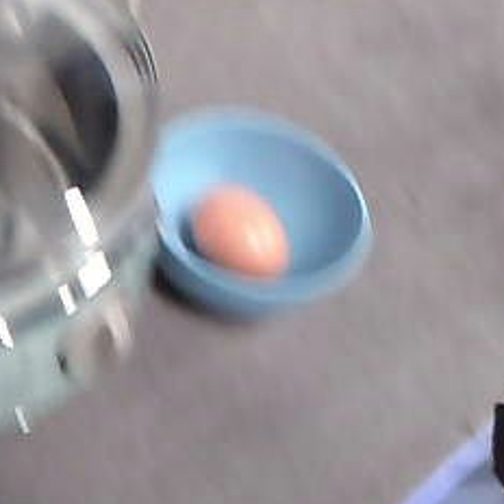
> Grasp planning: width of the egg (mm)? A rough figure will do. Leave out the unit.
55
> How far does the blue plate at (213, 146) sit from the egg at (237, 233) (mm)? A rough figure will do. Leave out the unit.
64
